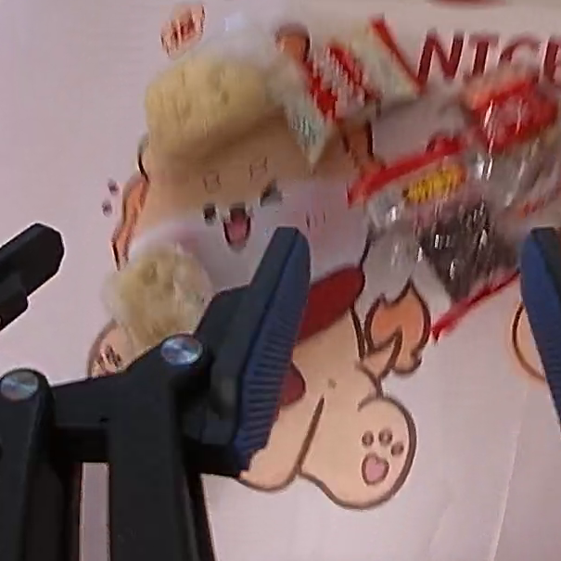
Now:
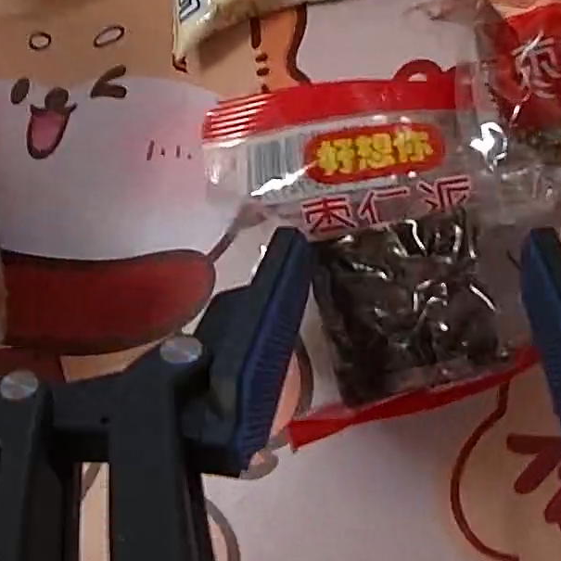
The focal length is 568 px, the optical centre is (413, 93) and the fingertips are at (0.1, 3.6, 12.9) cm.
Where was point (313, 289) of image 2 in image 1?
[416, 257]
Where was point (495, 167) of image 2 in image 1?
[488, 176]
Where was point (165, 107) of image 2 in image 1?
[308, 196]
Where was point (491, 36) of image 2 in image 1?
[469, 114]
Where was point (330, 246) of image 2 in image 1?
[425, 236]
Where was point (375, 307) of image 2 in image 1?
[448, 253]
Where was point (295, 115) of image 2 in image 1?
[384, 180]
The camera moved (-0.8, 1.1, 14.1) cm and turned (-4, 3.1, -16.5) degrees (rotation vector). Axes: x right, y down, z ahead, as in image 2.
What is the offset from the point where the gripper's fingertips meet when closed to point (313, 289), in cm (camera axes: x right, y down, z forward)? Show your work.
Match in image 1: (416, 257)
Lens distortion: significant, but it mostly cancels in the depth
Without the rotation = (416, 257) rotated by (4, -3.1, 16.5) degrees = (345, 206)
Parallax in y = 206 - 289 = -83 px
Pixels from centre = 206 - 93 = 113 px
Depth = (focal length * move down - pixels from centre * move ahead) / parallax = (568 * 1.1 - 113 * 14.1) / (-83) = (624.8 - 1593.3) / (-83) = -968.5 / (-83) = 11.7 cm
Right of the camera ~ -2.2 cm
Down from the camera ~ 4.2 cm
Offset = (right, down, depth) - fingertips = (-2.2, 4.2, 11.7) - (0.1, 3.6, 12.9) = (-2.3, 0.6, -1.2) cm
Is that point where the fingertips would close? maybe
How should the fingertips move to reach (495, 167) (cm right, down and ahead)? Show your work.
Match in image 1: (488, 176)
Lens distortion: small
Without the rotation = (488, 176) rotated by (4, -3.1, 16.5) degrees = (436, 149)
Parallax in x = 436 - 495 = -59 px
Pixels from centre = 436 - 413 = 23 px
Depth = (focal length * move right - pixels from centre * move ahead) / parallax = (568 * (-0.8) - 23 * 14.1) / (-59) = (-454.4 - 324.3) / (-59) = -778.7 / (-59) = 13.2 cm
Right of the camera = (x - centre x) * depth / focal length = (495 - 413) * 13.2 / 568 = 1.9 cm
Down from the camera = (y - centre y) * depth / focal length = (167 - 93) * 13.2 / 568 = 1.7 cm
Offset = (right, down, depth) - fingertips = (1.9, 1.7, 13.2) - (0.1, 3.6, 12.9) = (1.8, -1.9, 0.3) cm
Is that point where the fingertips would close? maybe
